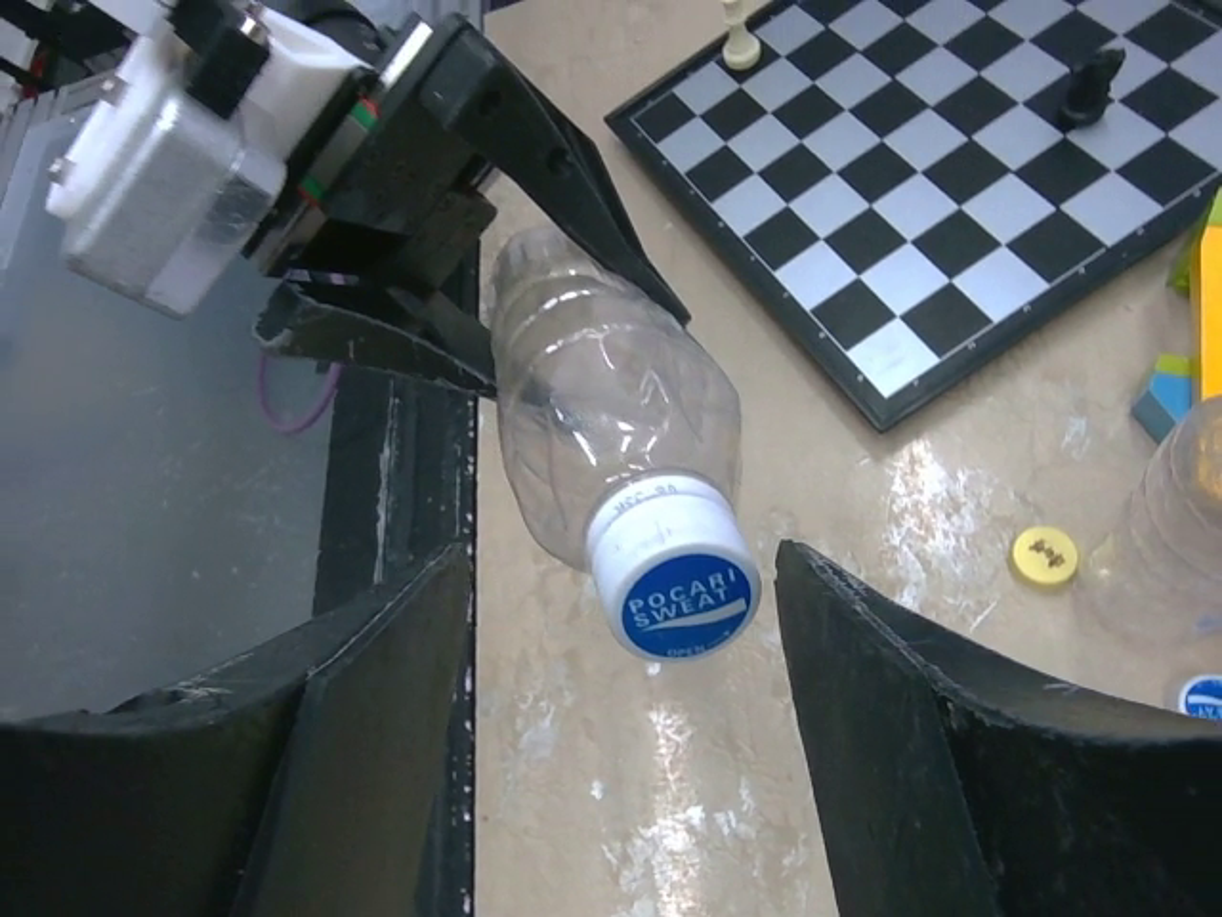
If a function returns true when its first argument is nearer the camera, does `check(the yellow cap at (1041, 554), the white cap at (676, 574))` return true? Answer in JSON.
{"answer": "no"}

Should the camera pan right to bring the yellow cap at (1041, 554) to the centre of the shot? Answer in JSON.
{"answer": "yes"}

Which is horizontally closer to the image's left edge, the yellow cap at (1041, 554) or the bottle at (617, 411)? Answer in JSON.
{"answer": "the bottle"}

If the only one of the yellow cap at (1041, 554) and the white cap at (676, 574) left unmoved is the one nearest the lens, is the yellow cap at (1041, 554) left unmoved? Answer in JSON.
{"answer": "no"}

